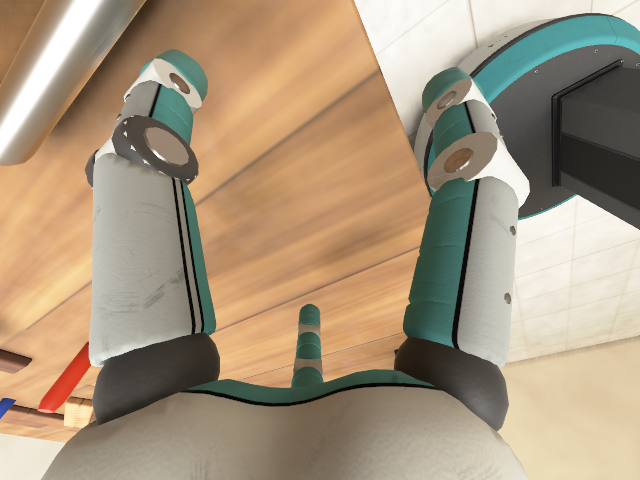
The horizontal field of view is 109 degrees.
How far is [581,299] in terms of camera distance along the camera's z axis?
1599mm

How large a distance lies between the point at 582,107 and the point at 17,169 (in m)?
0.957

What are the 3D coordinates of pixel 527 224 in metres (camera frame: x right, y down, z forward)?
(1.071, -0.080, 1.183)

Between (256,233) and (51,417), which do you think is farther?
(51,417)

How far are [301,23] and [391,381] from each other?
152 millimetres

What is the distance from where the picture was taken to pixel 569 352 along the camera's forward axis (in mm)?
2082

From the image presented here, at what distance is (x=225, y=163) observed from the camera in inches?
6.25

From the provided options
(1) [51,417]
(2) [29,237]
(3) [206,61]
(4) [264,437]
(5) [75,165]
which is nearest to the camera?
(4) [264,437]

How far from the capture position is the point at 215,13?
0.111m

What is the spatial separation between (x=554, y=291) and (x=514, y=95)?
1600mm

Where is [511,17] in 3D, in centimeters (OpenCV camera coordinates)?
(57.6, -66.9, 68.9)

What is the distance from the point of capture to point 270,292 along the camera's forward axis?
25.1 centimetres

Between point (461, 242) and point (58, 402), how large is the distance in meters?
0.451

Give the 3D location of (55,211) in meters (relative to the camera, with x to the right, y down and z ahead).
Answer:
(-0.212, -0.023, 0.184)

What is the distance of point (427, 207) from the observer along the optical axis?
0.597ft

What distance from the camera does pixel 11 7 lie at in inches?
2.48

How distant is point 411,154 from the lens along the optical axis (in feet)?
0.509

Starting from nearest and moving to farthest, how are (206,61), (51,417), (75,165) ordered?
(206,61), (75,165), (51,417)

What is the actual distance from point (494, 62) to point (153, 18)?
0.807 metres

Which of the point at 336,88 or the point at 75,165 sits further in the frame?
the point at 75,165

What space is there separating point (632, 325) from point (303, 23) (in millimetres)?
3123

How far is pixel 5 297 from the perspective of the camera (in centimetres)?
25.6

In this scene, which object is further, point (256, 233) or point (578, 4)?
point (578, 4)
